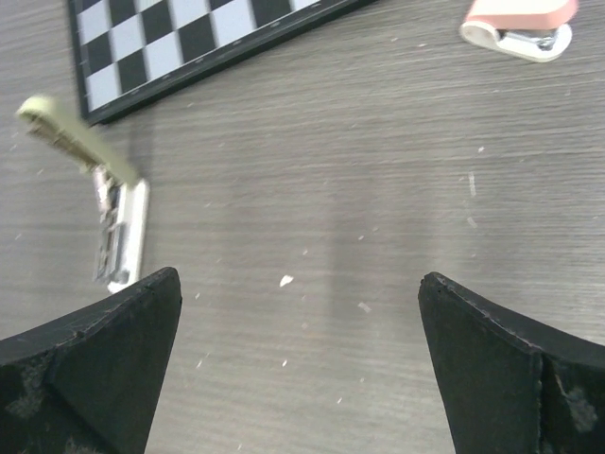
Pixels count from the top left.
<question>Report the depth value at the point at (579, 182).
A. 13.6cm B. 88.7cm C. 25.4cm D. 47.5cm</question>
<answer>C. 25.4cm</answer>
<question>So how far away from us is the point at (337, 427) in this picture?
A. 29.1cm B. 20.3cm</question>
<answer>A. 29.1cm</answer>
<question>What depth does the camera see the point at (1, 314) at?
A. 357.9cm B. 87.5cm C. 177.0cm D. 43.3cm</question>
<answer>D. 43.3cm</answer>
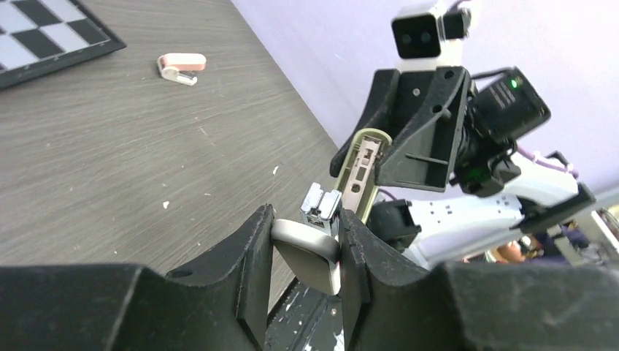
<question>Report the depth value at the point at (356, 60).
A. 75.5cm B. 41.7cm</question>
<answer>A. 75.5cm</answer>
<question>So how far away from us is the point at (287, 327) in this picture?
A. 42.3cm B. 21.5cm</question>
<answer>A. 42.3cm</answer>
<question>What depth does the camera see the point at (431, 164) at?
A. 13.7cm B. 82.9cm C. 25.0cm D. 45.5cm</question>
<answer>C. 25.0cm</answer>
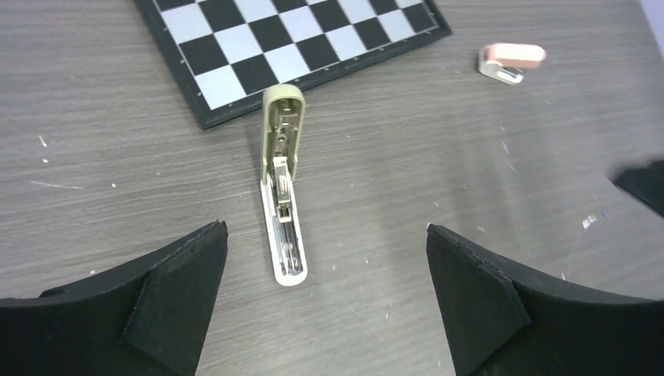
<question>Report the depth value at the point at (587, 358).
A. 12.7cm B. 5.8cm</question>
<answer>B. 5.8cm</answer>
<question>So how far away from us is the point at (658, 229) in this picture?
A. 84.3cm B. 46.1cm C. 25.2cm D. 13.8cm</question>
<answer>B. 46.1cm</answer>
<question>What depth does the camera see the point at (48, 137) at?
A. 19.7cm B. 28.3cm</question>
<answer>B. 28.3cm</answer>
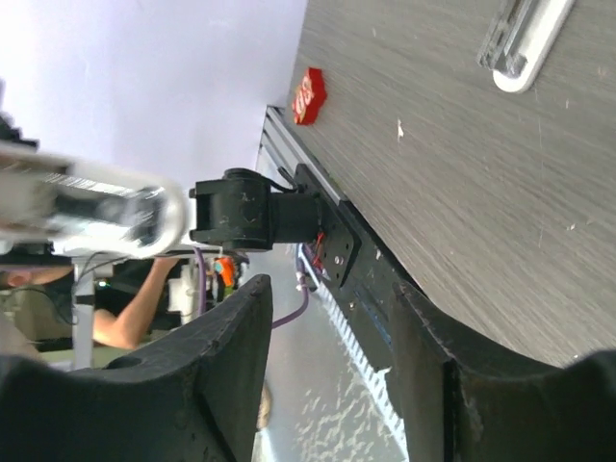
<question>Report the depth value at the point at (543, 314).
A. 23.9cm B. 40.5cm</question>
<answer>A. 23.9cm</answer>
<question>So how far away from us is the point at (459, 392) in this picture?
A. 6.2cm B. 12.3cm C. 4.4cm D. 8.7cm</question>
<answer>A. 6.2cm</answer>
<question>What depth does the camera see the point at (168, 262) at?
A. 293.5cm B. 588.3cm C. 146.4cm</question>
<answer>C. 146.4cm</answer>
